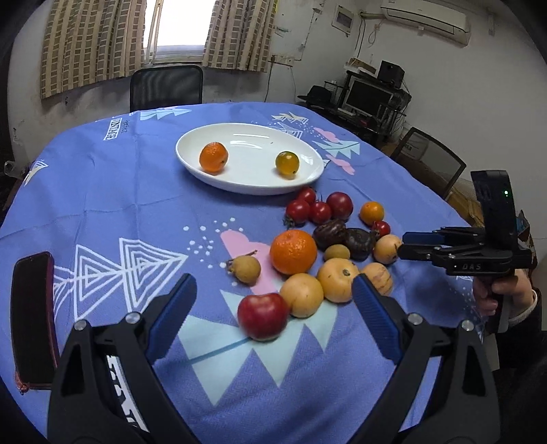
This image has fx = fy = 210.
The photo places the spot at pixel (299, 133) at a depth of 53.8 cm.
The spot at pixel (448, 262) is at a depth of 13.8 cm.
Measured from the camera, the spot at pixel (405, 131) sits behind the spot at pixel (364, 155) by 80.3 cm.
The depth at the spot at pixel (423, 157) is 136.0 cm.
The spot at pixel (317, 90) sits 143.0 cm from the camera.
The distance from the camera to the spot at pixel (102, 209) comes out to 20.3 cm.
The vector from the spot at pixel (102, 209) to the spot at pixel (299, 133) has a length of 49.4 cm.
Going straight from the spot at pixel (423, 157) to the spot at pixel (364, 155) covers 135.1 cm.
